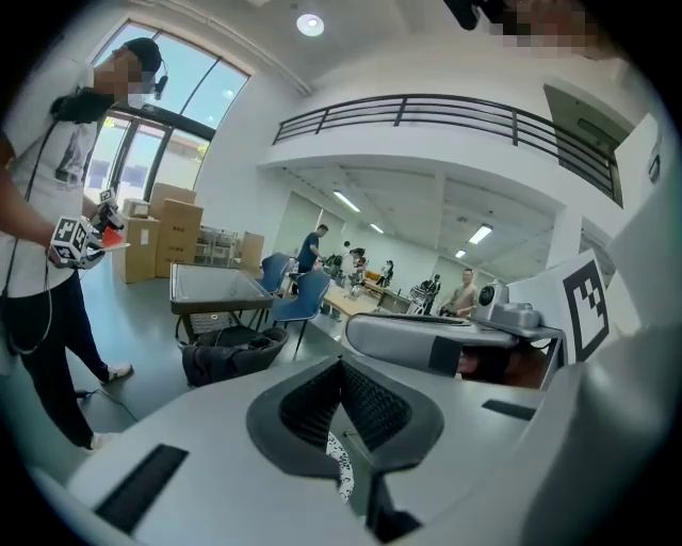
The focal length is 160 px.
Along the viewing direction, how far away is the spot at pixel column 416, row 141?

170 cm

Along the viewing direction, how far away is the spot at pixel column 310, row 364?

9 cm

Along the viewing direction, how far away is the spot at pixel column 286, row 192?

414 cm

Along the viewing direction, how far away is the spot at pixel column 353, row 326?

11 cm

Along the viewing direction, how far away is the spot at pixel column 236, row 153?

267 cm

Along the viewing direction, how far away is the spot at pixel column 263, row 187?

357 cm

